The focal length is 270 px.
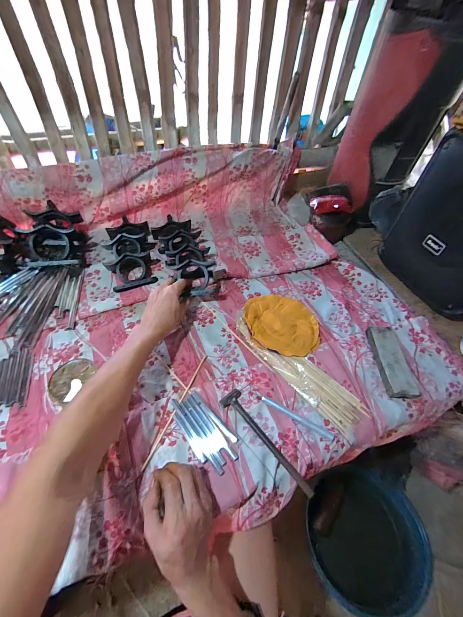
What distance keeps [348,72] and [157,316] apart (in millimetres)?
877

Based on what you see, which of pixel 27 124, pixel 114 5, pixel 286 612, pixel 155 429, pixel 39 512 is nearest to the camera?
pixel 39 512

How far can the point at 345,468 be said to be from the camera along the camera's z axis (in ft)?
3.013

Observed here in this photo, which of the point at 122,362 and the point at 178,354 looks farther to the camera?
the point at 178,354

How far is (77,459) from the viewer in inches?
11.03

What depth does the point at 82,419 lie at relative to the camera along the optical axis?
30.5 cm

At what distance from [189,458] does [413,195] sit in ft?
2.369

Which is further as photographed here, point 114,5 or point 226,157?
point 226,157

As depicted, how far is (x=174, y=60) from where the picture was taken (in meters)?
0.661

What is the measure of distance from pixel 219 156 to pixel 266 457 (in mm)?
757

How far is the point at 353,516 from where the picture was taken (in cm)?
88.2

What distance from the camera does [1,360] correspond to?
20.06 inches

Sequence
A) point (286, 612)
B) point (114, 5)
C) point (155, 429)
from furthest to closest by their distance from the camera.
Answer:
point (286, 612), point (114, 5), point (155, 429)

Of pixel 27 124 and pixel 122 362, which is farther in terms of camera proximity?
pixel 27 124

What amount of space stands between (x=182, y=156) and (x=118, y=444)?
0.707 m

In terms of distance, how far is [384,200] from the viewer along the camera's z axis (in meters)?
0.753

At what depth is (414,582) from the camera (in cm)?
75.0

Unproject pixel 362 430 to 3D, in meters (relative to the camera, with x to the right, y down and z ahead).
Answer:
(0.225, 0.211, 0.458)

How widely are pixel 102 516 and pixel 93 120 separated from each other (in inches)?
32.29

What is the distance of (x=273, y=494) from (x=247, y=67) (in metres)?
0.938

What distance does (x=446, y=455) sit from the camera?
712 mm

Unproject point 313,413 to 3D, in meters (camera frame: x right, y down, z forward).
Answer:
(0.145, 0.185, 0.469)

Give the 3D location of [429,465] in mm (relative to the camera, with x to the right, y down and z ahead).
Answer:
(553, 437, 742)
